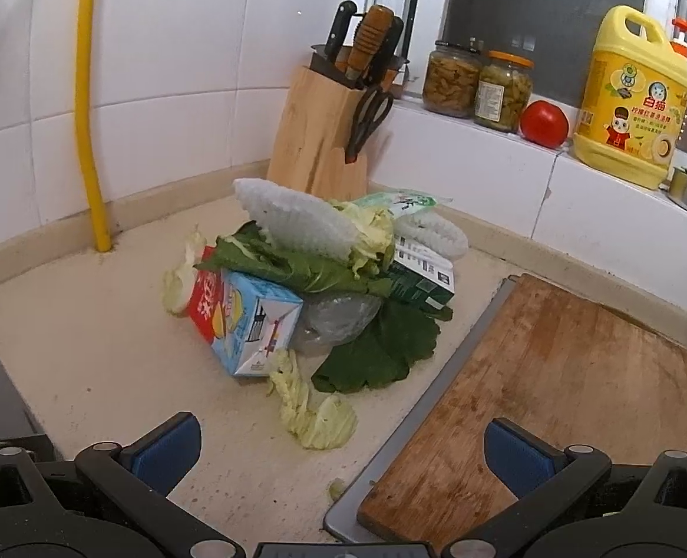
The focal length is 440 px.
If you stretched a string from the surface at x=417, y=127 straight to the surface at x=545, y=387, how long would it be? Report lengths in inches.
approx. 16.8 in
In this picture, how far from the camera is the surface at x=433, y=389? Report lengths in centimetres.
approx. 33.9 cm
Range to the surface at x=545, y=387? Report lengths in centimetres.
approx. 33.2 cm
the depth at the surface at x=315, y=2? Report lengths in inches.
approx. 25.9 in
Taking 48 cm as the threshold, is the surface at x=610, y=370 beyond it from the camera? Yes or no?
no
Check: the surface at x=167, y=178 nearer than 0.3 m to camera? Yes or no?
no
